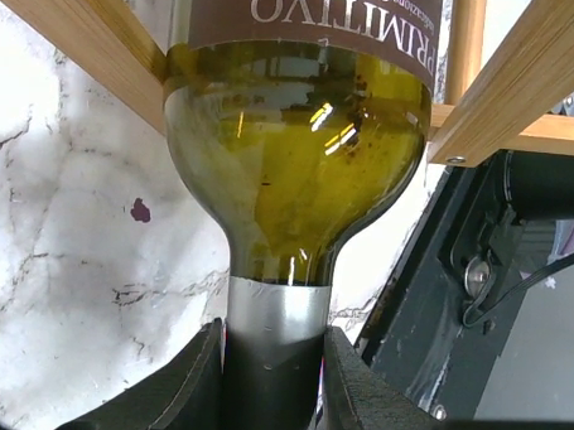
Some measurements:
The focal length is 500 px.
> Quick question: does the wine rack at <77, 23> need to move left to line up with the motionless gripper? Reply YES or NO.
NO
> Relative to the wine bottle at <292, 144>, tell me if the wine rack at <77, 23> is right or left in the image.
left
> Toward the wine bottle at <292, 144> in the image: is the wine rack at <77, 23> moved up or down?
down
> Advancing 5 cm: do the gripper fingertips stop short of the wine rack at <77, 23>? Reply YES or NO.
NO
